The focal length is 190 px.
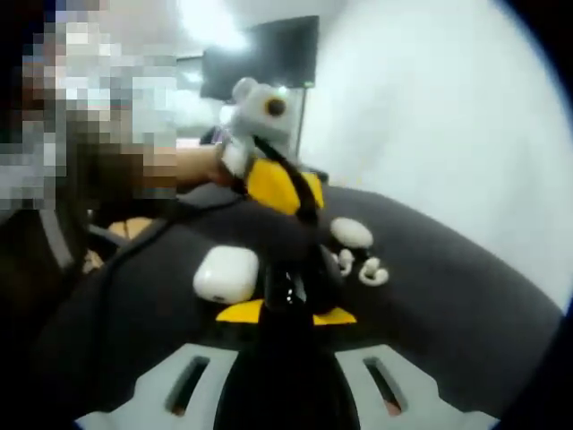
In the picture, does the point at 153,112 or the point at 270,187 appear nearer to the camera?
the point at 270,187

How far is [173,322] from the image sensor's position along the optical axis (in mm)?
91

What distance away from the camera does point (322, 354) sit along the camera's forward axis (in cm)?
6.0

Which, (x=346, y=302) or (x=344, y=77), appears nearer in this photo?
(x=346, y=302)

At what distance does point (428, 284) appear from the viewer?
0.512ft

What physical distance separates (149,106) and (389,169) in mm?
2773

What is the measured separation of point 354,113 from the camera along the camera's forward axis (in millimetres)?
952

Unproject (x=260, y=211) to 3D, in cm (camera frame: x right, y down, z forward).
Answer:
(-4.6, -0.7, 32.9)

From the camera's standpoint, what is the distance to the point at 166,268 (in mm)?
141

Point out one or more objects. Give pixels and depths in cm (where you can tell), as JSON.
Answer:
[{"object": "white oval case", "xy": [351, 233], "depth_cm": 21.9}, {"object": "closed white rectangular charging case", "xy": [226, 273], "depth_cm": 12.0}, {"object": "black round table", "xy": [448, 313]}, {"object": "dark monitor", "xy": [260, 54], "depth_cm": 58.3}]

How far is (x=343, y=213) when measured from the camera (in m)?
0.38

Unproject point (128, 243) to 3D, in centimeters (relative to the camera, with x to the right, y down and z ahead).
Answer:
(-18.4, 3.2, 16.0)

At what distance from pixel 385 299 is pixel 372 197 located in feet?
1.91

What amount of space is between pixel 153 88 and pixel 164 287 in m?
2.91

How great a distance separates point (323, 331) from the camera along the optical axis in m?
0.07

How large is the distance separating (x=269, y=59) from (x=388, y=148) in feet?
2.11

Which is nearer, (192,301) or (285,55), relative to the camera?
(192,301)

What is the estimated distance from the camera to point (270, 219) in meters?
0.30
